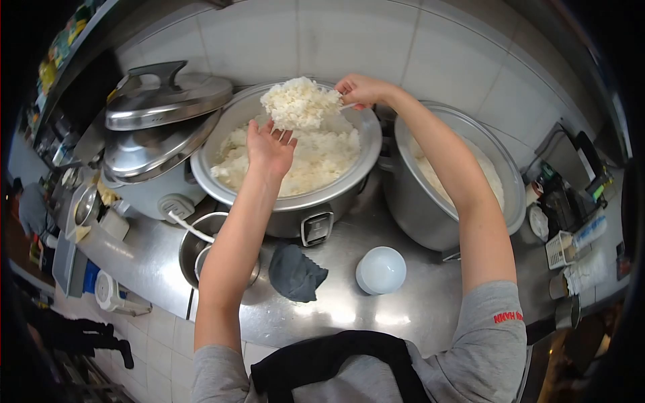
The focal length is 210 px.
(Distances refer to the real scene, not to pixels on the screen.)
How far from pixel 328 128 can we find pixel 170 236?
609mm

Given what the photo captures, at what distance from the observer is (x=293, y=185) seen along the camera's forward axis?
368 mm

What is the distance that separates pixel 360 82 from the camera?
28.4cm

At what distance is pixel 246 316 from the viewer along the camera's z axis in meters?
0.46

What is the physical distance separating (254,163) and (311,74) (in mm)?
407

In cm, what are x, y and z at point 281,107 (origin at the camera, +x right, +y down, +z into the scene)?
(-6.2, -15.4, 28.0)

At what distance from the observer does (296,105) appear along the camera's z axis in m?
0.28

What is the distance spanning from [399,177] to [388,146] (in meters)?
0.08

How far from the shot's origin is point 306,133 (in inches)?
20.53

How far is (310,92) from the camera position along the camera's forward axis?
28.0 centimetres

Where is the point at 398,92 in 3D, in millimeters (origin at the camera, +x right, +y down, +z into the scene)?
(115, -176, 261)

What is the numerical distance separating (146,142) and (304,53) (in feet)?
1.62

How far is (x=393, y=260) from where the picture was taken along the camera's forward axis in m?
0.44

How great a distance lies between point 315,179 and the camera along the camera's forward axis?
371 millimetres

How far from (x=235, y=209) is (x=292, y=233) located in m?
0.27

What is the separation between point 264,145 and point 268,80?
1.366 feet

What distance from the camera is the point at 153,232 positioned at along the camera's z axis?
0.55m

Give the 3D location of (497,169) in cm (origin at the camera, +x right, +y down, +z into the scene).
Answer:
(55.0, -12.6, 46.8)
